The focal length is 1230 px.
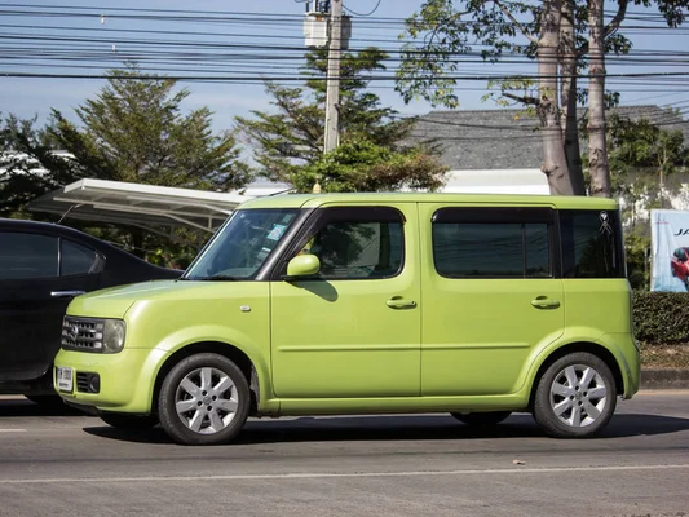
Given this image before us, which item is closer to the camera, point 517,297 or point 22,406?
point 517,297

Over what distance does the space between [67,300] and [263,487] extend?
4.20 meters

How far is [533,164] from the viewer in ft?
193

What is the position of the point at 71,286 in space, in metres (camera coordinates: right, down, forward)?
(-2.46, 0.25, 11.08)

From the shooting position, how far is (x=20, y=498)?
22.5ft

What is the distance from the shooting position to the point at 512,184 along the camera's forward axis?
58.5m

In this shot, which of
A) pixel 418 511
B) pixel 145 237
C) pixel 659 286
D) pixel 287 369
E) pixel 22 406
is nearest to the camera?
pixel 418 511

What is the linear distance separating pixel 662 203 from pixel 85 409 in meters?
41.8

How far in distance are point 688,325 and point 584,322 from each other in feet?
33.4

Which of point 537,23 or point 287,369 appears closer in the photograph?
point 287,369

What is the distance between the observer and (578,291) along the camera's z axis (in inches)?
400

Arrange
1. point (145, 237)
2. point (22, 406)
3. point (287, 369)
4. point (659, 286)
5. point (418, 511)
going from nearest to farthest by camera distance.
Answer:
point (418, 511) → point (287, 369) → point (22, 406) → point (659, 286) → point (145, 237)

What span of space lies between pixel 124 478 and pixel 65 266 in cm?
399

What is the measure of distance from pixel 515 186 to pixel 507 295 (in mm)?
48831

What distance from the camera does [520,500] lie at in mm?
7109

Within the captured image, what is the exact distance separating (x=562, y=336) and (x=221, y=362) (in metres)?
2.83

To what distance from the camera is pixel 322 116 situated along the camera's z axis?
173ft

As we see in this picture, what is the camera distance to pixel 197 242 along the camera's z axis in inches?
1445

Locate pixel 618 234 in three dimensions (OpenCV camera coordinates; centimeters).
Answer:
(232, -20, 1048)

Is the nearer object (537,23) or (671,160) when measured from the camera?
(537,23)

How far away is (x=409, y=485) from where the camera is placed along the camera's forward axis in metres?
7.58

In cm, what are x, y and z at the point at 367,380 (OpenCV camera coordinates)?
(18, 94, 953)

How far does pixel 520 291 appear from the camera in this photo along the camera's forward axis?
9.99 metres
